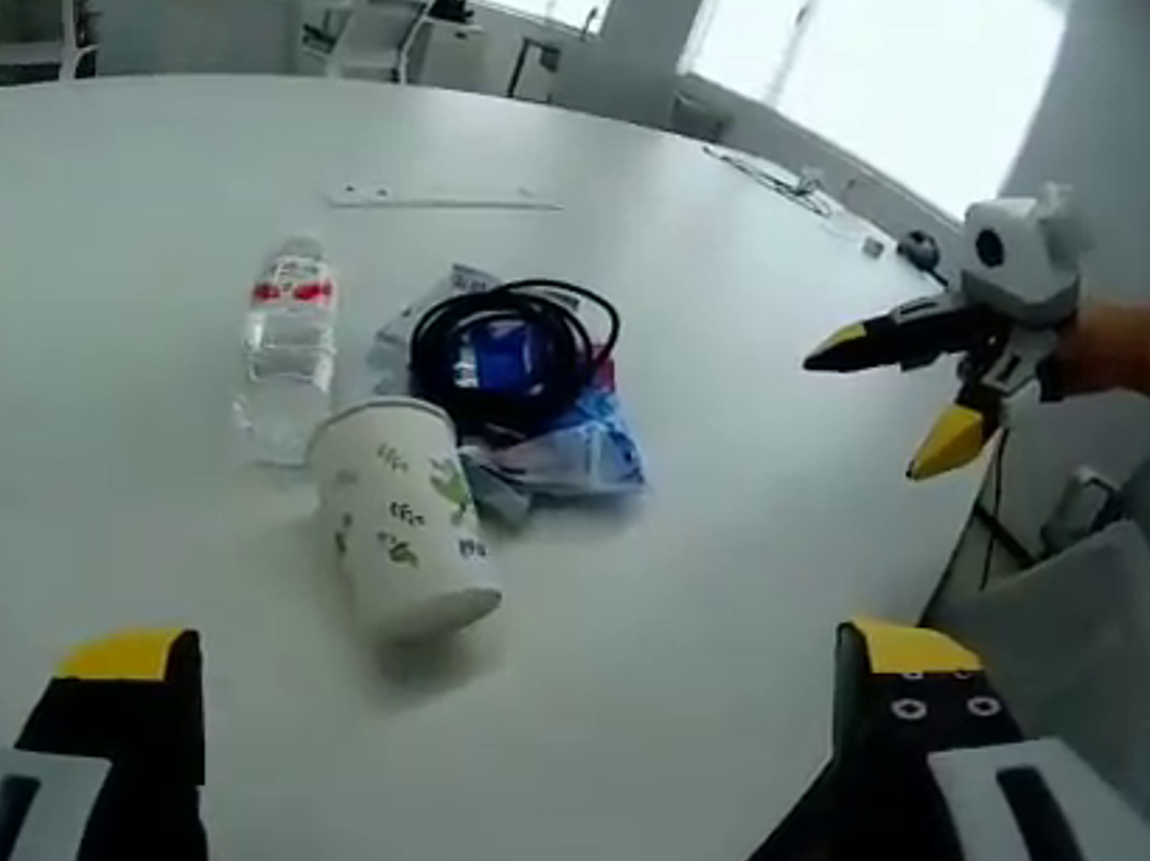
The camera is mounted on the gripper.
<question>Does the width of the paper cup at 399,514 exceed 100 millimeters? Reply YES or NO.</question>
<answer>NO</answer>
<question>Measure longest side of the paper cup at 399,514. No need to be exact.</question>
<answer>roughly 93 millimeters</answer>
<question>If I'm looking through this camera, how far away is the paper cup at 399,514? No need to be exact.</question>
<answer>roughly 203 millimeters</answer>
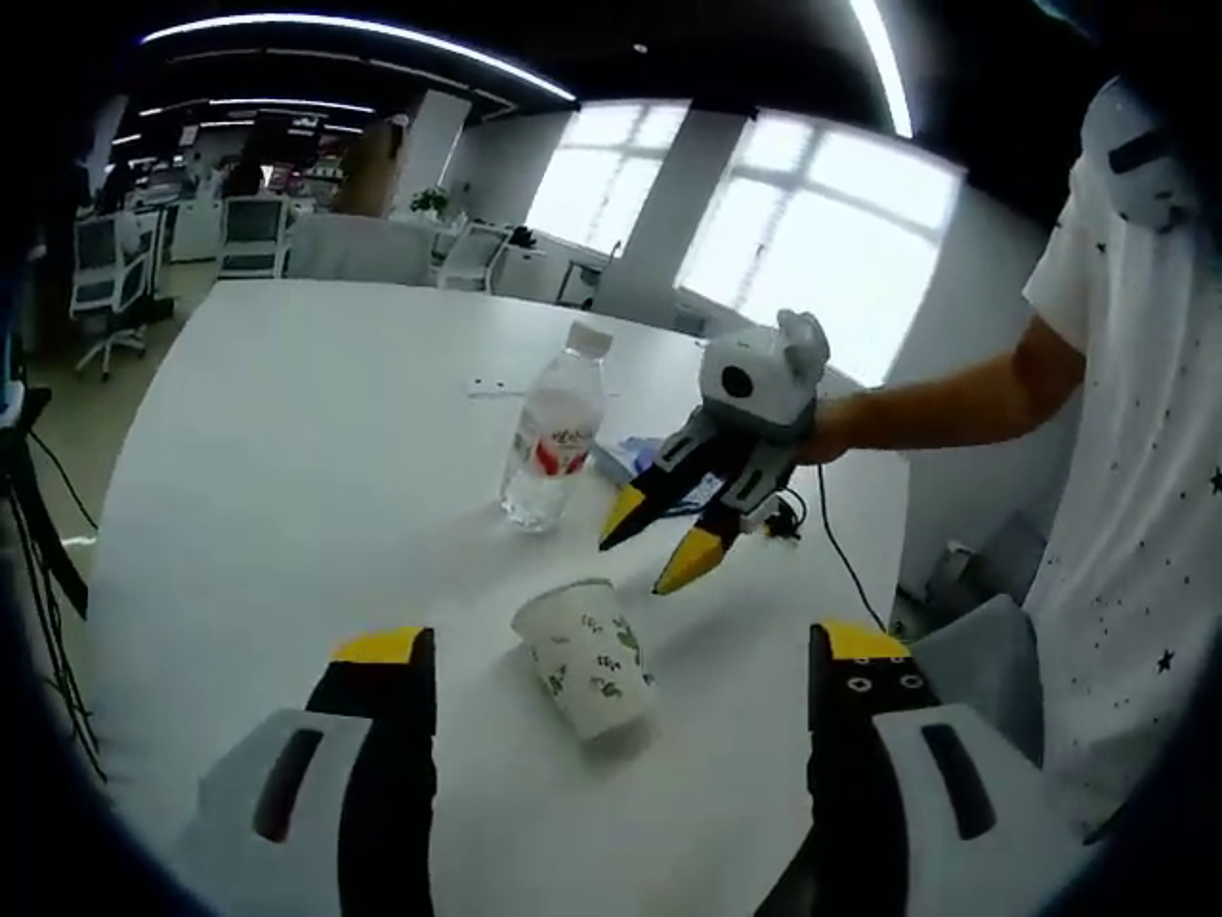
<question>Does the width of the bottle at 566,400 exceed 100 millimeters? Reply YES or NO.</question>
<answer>NO</answer>
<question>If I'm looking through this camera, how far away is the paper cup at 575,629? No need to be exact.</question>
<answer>roughly 192 millimeters</answer>
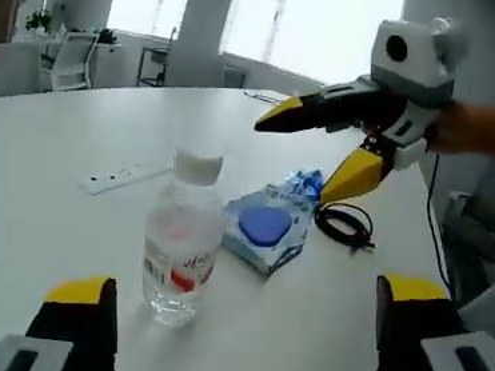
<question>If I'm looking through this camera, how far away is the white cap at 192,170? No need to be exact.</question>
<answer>roughly 180 millimeters</answer>
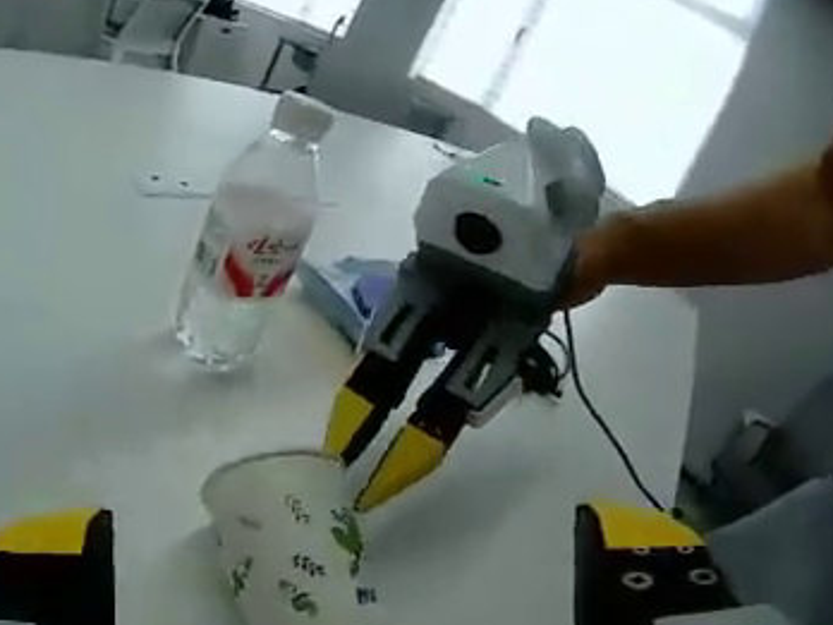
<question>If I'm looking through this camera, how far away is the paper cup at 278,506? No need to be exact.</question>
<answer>roughly 178 millimeters</answer>
